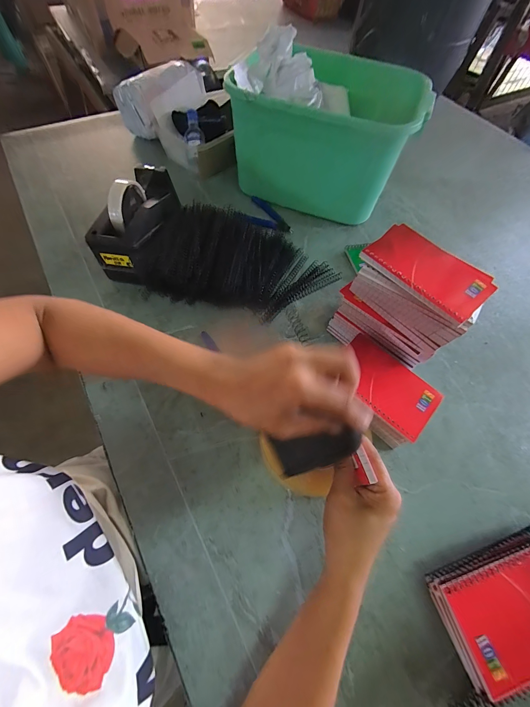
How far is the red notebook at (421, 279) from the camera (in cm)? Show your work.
Edge pixels: (380, 237), (481, 306)
True size ~ 14.0 cm
Apparent size = sqrt((481 - 380)**2 + (306 - 237)**2) = 122 px
Focal length ~ 290 px
Distance from the camera = focal length * true size / apparent size = 290 * 14.0 / 122 = 33.3 cm
